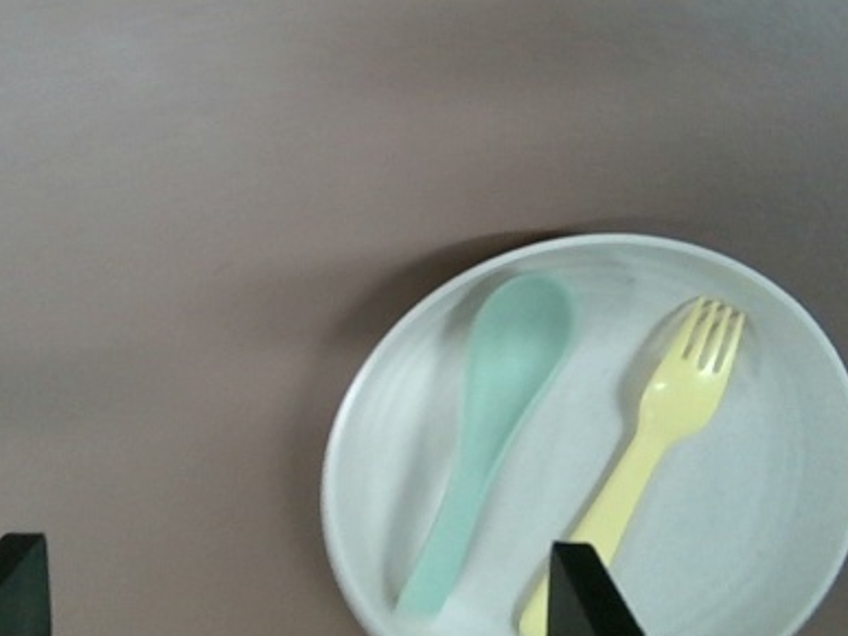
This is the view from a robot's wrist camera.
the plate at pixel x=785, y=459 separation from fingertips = 248 millimeters
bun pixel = Not in this picture
